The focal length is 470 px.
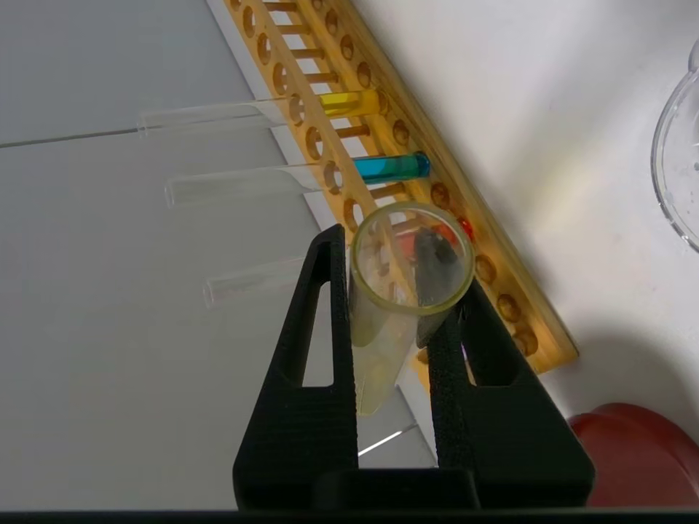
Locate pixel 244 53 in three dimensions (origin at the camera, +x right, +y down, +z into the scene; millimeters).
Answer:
(-129, -255, 570)

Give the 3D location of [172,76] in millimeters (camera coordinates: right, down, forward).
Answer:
(-208, -218, 544)

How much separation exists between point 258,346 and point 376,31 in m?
0.29

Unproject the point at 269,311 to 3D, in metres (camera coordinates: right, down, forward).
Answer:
(-0.078, 0.048, 0.461)

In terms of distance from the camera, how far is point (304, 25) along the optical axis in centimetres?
41.0

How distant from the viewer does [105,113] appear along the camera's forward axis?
1.615 feet

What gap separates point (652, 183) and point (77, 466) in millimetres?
423

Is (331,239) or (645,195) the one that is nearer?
(331,239)

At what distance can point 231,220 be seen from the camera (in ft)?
1.61

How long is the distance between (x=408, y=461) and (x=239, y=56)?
19.90 inches

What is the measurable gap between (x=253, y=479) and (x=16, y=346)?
1.322ft

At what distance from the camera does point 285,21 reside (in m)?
0.43

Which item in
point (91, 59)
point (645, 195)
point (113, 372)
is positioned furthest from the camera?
point (91, 59)

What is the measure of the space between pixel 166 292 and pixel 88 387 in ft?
0.33

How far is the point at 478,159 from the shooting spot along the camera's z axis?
306mm

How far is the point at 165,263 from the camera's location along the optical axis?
447 mm

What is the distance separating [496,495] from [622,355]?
23.0 cm

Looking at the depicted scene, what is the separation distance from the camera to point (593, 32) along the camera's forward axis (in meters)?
0.23

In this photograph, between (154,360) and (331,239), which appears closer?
(331,239)

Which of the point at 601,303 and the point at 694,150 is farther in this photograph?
the point at 601,303

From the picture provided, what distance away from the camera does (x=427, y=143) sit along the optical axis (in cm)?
32.4

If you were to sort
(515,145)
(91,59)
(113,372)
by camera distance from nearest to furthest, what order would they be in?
(515,145)
(113,372)
(91,59)

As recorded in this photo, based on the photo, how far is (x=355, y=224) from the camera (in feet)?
0.99
